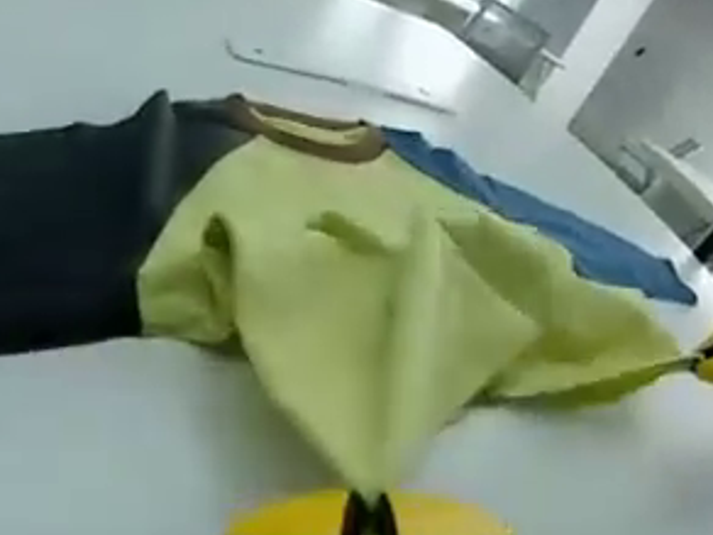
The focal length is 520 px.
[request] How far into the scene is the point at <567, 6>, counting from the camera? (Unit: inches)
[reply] 150.2 in
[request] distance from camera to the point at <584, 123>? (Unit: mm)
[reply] 4930 mm
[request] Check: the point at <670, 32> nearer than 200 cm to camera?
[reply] nope
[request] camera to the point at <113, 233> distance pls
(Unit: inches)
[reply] 8.3 in
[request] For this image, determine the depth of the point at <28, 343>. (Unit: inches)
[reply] 6.2 in
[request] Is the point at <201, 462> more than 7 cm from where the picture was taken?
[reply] yep
